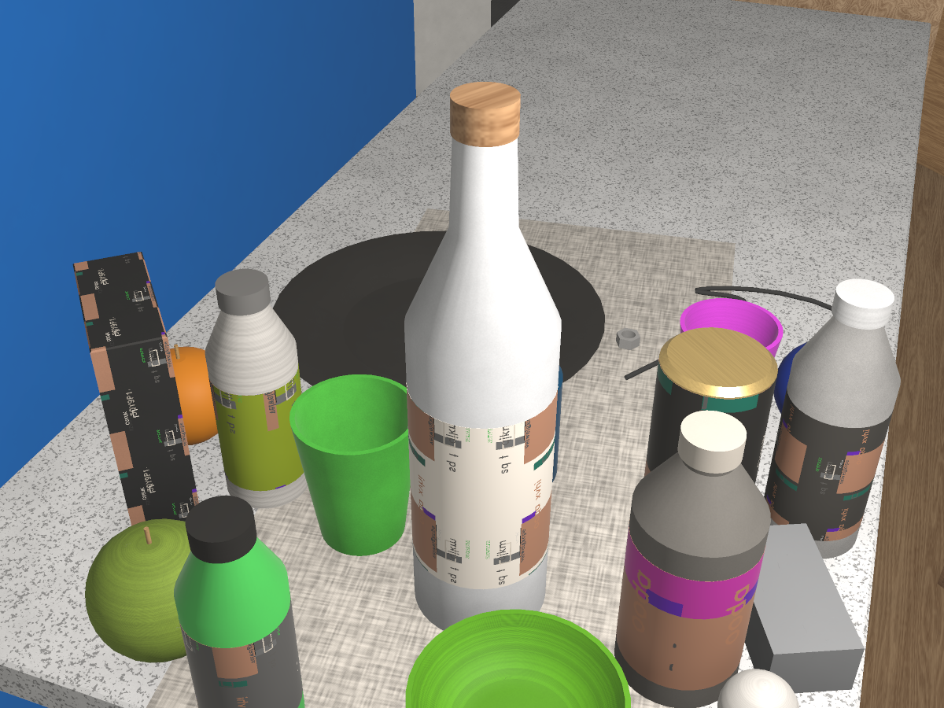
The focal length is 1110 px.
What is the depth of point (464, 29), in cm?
363.1
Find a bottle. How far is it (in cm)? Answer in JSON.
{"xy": [835, 419], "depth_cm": 60.4}
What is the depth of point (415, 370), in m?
0.527
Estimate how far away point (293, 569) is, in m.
0.654
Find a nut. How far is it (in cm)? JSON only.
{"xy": [628, 338], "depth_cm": 83.7}
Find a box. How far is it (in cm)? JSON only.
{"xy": [137, 386], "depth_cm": 56.8}
